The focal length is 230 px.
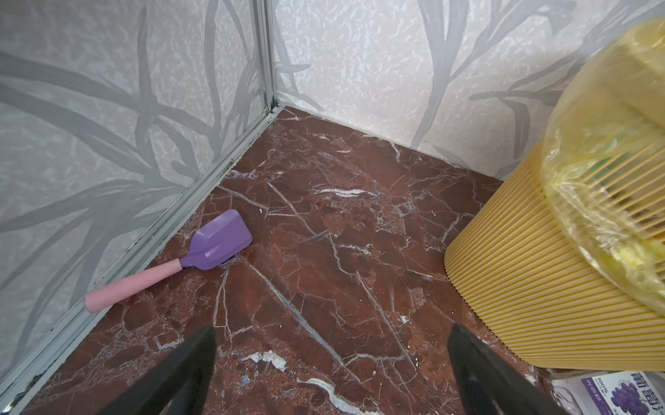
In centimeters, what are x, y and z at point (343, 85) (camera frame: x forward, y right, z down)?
(54.1, 2.9, -26.3)

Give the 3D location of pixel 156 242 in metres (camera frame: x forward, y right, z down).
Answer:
(0.364, -0.274, 0.052)

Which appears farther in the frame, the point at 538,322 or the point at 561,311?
the point at 538,322

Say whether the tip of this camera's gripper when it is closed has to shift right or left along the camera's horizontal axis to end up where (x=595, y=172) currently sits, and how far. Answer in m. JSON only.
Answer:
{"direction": "right", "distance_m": 0.194}

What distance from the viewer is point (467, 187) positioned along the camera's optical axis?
503mm

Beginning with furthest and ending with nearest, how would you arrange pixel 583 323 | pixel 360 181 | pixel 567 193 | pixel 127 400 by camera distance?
1. pixel 360 181
2. pixel 583 323
3. pixel 567 193
4. pixel 127 400

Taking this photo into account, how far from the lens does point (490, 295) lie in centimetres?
31.4

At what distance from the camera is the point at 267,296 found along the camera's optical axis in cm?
33.4

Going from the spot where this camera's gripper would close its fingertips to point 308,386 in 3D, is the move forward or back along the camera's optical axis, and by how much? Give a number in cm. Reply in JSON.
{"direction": "forward", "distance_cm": 18.8}

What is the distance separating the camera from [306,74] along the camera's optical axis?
1.815 ft

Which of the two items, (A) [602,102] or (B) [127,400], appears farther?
(A) [602,102]

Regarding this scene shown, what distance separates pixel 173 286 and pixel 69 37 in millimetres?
292

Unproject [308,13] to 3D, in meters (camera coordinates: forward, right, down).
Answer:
(0.465, -0.046, -0.361)

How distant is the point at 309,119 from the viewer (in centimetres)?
57.1

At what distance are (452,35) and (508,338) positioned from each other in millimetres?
461

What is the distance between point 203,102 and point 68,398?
430mm

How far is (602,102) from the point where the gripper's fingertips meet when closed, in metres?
0.23

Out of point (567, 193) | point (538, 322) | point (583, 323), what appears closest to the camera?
point (567, 193)

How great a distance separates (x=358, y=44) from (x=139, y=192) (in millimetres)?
475

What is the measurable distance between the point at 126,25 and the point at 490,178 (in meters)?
0.68

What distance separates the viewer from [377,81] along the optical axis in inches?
20.01

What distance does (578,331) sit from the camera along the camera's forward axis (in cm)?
23.3

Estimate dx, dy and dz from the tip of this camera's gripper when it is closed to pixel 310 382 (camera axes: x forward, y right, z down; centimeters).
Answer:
(19.0, -2.5, 15.0)

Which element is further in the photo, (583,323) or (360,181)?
(360,181)

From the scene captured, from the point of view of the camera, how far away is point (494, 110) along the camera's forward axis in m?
0.47

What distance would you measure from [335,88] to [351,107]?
0.184ft

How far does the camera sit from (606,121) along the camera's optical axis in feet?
0.53
